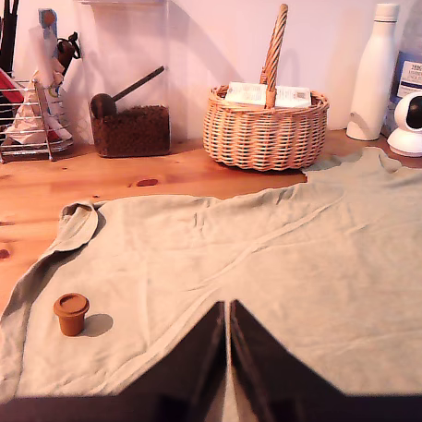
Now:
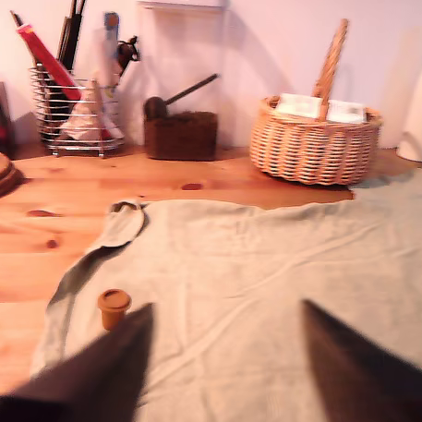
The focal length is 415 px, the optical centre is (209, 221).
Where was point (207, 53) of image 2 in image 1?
[151, 46]
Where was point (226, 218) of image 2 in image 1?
[183, 211]
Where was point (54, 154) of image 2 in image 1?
[0, 161]
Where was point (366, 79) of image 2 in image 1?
[310, 64]
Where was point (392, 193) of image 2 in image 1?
[343, 173]
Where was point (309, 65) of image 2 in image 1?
[254, 52]
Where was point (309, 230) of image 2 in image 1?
[266, 216]
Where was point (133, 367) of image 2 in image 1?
on the gripper
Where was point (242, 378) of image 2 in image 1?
hidden
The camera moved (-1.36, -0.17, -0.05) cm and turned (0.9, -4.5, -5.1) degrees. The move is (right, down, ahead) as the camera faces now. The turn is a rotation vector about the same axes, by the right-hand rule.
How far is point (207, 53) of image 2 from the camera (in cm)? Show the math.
Same point in image 1: (151, 46)
Lens distortion: small
Corrected for the turn = (151, 46) rotated by (-0.9, 4.5, 5.1) degrees = (199, 52)
Disparity in x = 199 - 207 = -8 px, too small to triangulate
Depth ≈ 77.7 cm
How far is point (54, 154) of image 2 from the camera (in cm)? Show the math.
Same point in image 1: (0, 161)
Lens distortion: small
Corrected for the turn = (0, 161) rotated by (-0.9, 4.5, 5.1) degrees = (45, 153)
Disparity in x = 45 - 54 = -9 px, too small to triangulate
Depth ≈ 77.3 cm
